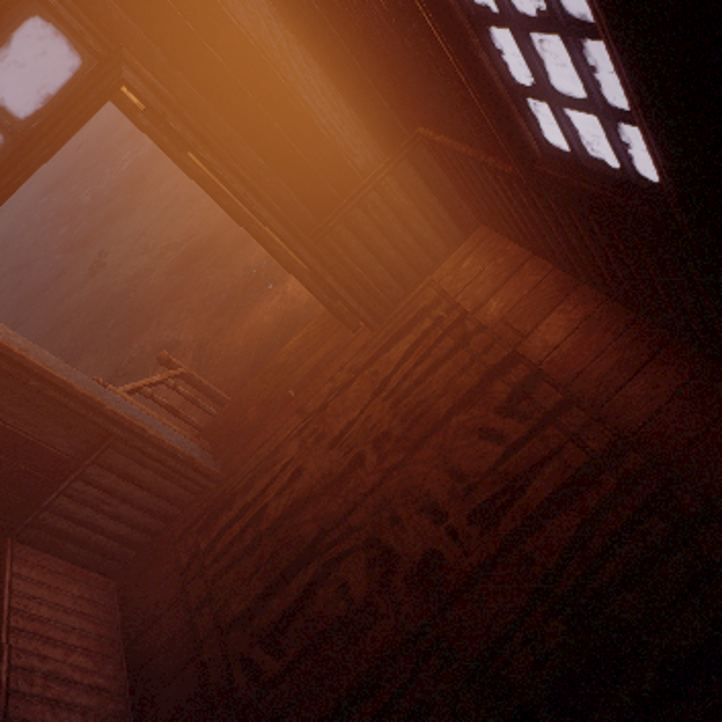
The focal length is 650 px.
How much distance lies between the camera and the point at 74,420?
432 centimetres

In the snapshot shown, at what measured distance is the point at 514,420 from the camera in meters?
3.46

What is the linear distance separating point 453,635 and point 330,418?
184 cm

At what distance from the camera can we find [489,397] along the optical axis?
144 inches

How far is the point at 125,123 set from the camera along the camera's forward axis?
19.4m

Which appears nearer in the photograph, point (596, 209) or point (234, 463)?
point (596, 209)

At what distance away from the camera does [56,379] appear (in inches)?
160

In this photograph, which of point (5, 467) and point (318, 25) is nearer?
point (318, 25)

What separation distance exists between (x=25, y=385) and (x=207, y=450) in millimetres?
1368

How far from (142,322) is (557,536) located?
27.6 ft

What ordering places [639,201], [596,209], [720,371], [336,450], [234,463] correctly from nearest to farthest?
[639,201]
[596,209]
[720,371]
[336,450]
[234,463]

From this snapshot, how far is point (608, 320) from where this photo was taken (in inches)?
138

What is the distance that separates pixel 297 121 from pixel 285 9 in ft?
1.92

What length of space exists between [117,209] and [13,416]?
11.4 meters

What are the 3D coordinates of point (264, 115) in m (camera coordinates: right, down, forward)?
(-0.53, -1.41, 3.87)

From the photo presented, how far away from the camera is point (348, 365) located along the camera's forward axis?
4.70 meters

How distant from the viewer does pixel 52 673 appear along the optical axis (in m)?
3.86

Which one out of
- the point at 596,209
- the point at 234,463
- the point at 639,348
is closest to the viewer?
the point at 596,209

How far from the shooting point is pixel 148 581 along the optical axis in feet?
15.5

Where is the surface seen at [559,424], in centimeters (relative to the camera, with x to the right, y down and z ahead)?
(103, 33, 327)

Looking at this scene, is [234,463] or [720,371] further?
[234,463]

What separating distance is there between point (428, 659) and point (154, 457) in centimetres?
241

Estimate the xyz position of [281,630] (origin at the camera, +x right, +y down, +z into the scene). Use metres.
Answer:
(-0.42, 1.50, 3.66)
